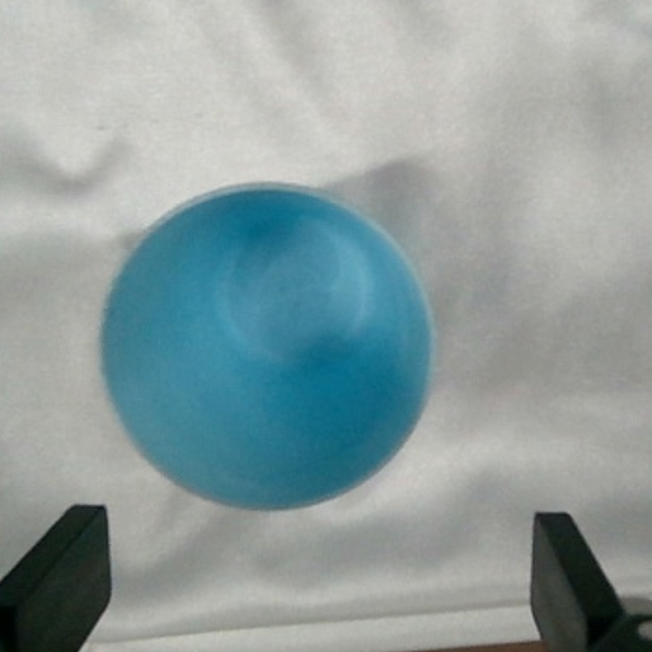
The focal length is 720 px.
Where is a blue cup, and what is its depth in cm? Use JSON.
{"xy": [269, 332], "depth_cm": 17.9}
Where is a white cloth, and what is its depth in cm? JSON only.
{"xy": [628, 67], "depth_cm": 23.7}
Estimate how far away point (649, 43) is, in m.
0.236
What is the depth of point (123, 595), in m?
0.247
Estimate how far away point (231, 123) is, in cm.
23.6
